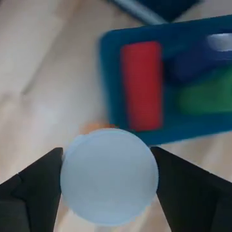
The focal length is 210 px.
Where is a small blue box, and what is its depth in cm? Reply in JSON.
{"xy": [198, 61], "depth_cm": 20.7}
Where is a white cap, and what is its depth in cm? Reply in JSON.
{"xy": [107, 175], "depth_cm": 9.1}
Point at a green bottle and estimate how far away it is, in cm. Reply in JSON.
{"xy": [223, 96], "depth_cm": 19.1}
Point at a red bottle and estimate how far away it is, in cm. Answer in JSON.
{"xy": [142, 84], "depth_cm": 24.5}
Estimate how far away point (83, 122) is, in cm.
27.6
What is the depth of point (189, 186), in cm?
7.1
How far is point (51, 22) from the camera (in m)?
0.28
